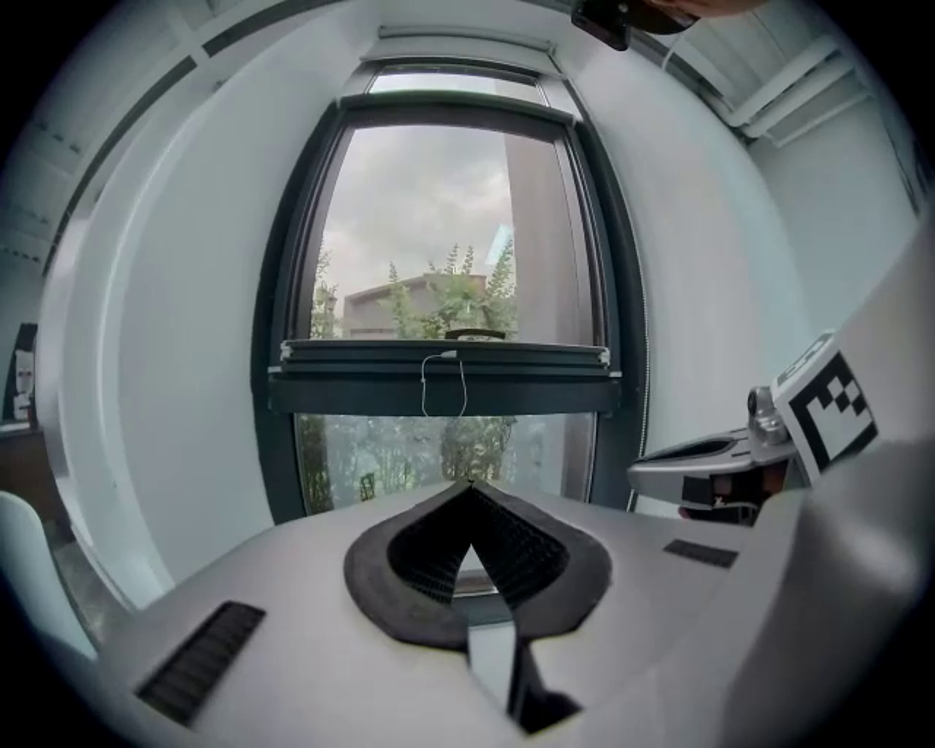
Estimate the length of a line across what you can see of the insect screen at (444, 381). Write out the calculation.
Physical size ≈ 13.3 cm
Edges: (444, 339), (444, 415)
Size in pixels = 415 - 339 = 76 px
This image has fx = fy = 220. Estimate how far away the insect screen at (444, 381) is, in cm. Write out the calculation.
Depth = focal length × physical size / size in pixels = 220 × 13.3 / 76 = 38.5 cm
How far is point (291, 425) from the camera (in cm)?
41.4
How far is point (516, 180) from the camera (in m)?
0.471
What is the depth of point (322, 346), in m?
0.346
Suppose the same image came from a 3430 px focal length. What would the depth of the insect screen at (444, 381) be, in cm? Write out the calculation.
Depth = focal length × physical size / size in pixels = 3430 × 13.3 / 76 = 600.2 cm
